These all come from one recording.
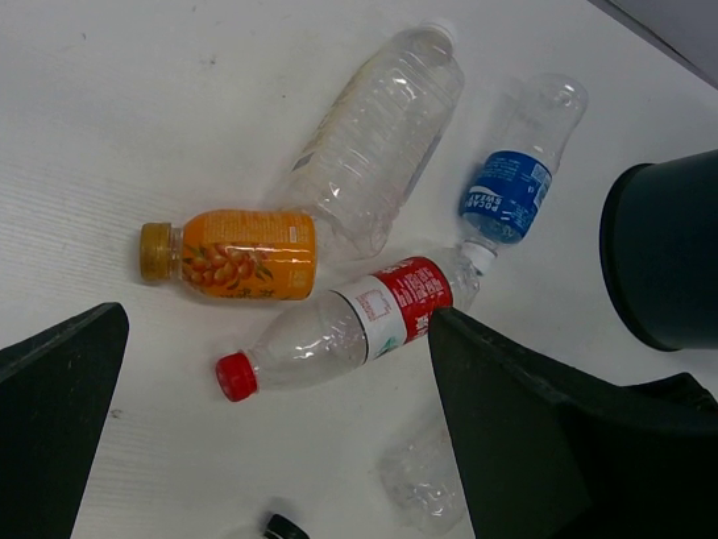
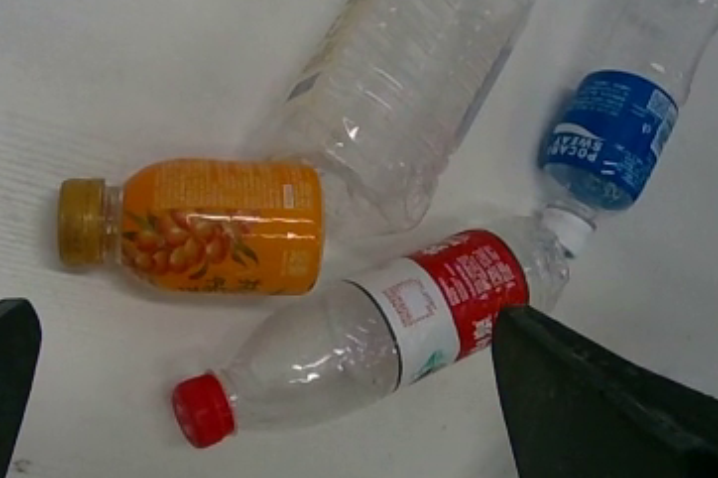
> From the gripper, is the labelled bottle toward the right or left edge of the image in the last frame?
left
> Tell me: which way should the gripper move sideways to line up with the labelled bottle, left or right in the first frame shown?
left
